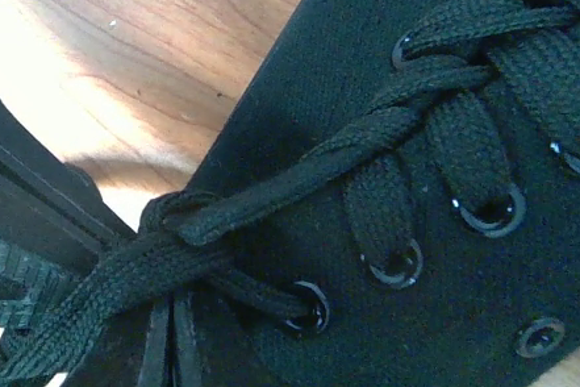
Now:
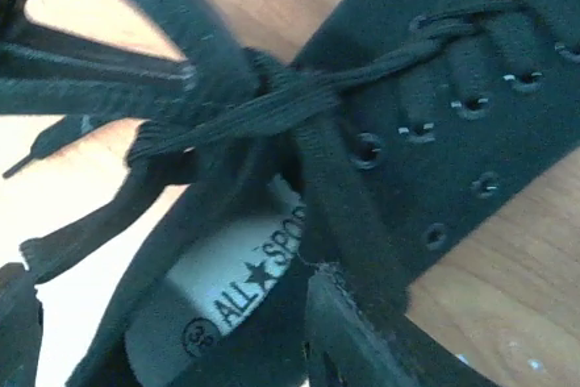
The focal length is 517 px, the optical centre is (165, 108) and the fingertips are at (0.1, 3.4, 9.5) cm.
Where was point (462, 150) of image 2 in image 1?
[483, 287]
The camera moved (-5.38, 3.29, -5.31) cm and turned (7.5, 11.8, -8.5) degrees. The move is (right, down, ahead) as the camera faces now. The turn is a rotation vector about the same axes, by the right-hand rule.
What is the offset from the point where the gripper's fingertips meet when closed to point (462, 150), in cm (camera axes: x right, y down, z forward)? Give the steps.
In image 1: (483, 287)
Lens distortion: small
Without the rotation = (483, 287) rotated by (-7.5, -11.8, 8.5) degrees = (332, 382)
Parallax in y = 382 - 150 = 232 px
Pixels from centre = 382 - 108 = 274 px
Depth = (focal length * move down - pixels from centre * move ahead) / parallax = (517 * 3.29 - 274 * (-5.31)) / 232 = (1700.93 - (-1454.94)) / 232 = 3155.87 / 232 = 13.6 cm
Right of the camera = (x - centre x) * depth / focal length = (462 - 165) * 13.6 / 517 = 7.8 cm
Down from the camera = (y - centre y) * depth / focal length = (150 - 108) * 13.6 / 517 = 1.1 cm
Offset = (right, down, depth) - fingertips = (7.8, 1.1, 13.6) - (0.1, 3.4, 9.5) = (7.7, -2.3, 4.1) cm
Is that point where the fingertips would close? no
